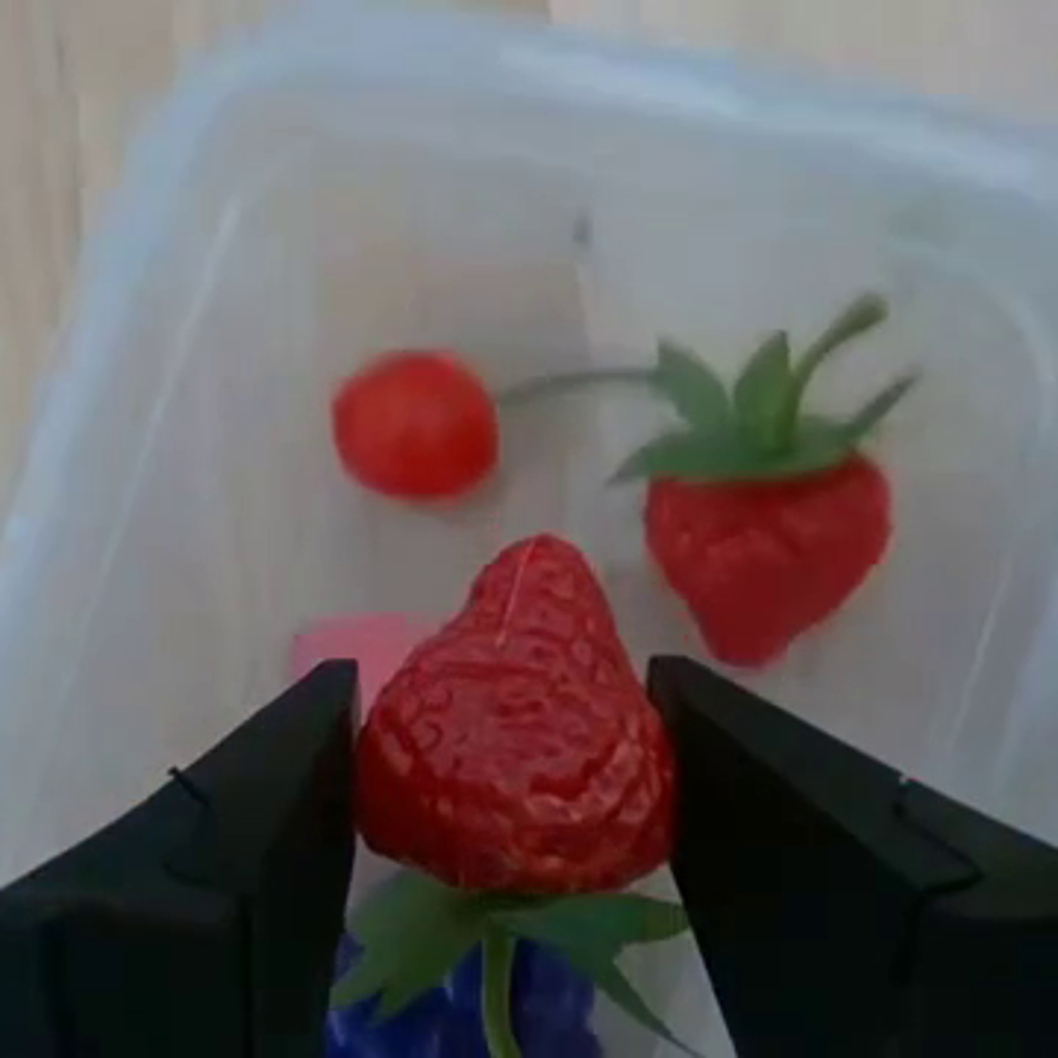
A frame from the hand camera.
The red strawberry near (512, 777) less wide than 50 millimeters?
Yes.
Which one is less deep in the scene, the container or the red strawberry near (512, 777)?
Pretty sure it's the red strawberry.
how far is the red strawberry near (512, 777) from the container near (518, 192) in real life
Straight line: 114 millimeters.
